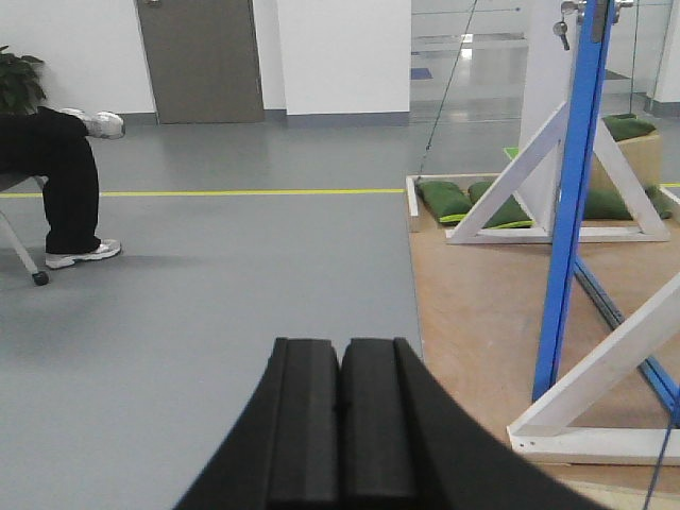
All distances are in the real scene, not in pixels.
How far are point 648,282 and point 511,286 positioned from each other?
1.536 ft

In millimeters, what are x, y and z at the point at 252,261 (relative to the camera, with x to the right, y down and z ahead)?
(-358, 106, 2168)

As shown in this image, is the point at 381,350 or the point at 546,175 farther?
the point at 546,175

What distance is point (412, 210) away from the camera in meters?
2.333

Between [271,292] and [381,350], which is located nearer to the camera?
[381,350]

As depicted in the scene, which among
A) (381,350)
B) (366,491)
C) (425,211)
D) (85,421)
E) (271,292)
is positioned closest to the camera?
(366,491)

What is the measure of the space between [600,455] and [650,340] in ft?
0.899

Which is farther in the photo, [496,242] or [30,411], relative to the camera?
[496,242]

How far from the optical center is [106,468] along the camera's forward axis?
123.8 cm

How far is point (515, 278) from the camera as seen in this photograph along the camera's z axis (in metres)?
1.889

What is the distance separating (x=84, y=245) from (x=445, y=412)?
94.16 inches

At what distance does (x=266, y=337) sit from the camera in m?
1.683

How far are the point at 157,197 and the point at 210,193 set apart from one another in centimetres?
29.4

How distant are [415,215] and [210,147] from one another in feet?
6.962

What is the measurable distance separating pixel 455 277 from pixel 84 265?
152.4cm

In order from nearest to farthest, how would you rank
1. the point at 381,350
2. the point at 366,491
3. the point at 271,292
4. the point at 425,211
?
the point at 366,491, the point at 381,350, the point at 271,292, the point at 425,211

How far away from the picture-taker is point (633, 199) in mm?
2089

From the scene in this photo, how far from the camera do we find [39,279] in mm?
2091

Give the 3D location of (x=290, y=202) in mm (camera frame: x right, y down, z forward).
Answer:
(-257, -180, 2782)

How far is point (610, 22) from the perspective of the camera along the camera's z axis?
842 mm

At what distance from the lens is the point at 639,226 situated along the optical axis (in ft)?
7.049

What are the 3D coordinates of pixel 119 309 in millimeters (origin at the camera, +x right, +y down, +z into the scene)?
(-783, 263, 1887)

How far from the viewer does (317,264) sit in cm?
211.8
